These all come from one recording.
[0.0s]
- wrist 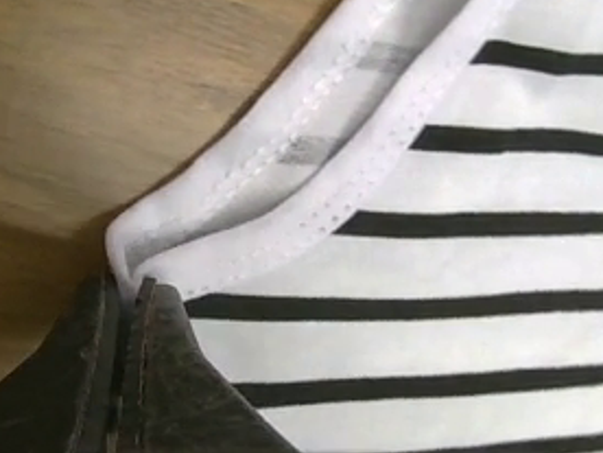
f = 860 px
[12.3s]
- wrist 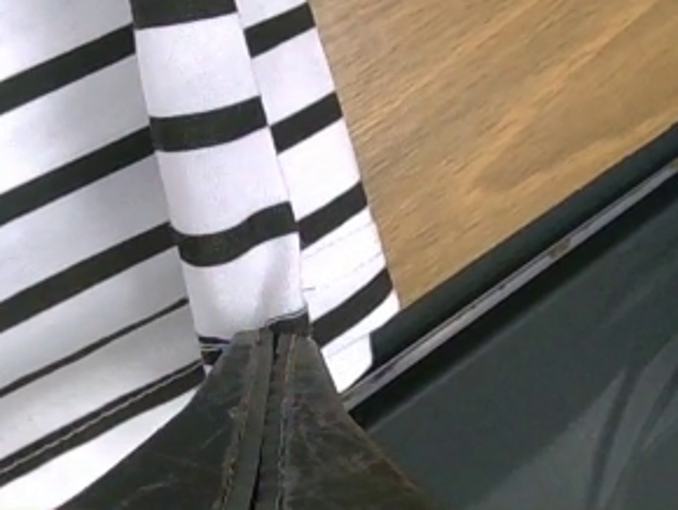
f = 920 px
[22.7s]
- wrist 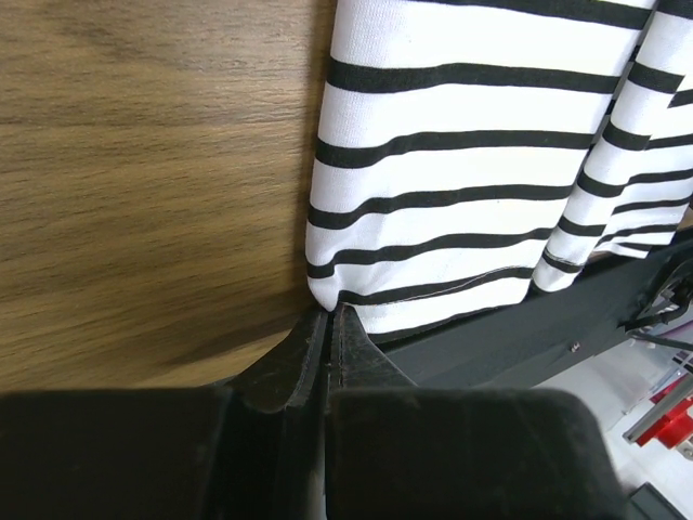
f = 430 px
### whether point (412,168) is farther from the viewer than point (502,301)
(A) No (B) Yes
A

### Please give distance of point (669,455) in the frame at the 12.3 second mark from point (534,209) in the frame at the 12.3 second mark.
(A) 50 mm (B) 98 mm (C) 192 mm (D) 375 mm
B

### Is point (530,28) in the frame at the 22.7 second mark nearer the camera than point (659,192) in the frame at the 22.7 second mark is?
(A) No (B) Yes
B

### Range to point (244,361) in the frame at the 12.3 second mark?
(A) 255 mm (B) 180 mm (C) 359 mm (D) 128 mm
D

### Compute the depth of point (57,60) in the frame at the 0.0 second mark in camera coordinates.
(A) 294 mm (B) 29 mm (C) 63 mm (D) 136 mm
D

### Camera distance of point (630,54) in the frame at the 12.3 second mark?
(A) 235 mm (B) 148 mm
A

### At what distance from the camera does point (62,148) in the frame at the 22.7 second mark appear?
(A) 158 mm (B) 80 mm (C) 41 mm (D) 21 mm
B

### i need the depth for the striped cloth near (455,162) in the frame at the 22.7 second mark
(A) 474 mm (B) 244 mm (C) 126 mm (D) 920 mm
C

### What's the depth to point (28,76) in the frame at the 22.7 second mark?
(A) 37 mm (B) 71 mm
B

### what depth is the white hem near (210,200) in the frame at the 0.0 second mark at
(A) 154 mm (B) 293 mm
A

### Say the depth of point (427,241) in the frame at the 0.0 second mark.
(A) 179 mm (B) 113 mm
A

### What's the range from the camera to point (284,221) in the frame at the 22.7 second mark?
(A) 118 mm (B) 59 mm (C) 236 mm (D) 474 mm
A

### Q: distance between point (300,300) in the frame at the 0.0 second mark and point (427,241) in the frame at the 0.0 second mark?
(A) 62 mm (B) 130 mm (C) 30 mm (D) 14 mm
C

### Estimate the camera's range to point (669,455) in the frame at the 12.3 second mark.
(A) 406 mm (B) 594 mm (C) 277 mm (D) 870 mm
C

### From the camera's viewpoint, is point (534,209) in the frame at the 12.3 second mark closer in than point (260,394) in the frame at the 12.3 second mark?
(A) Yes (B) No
B

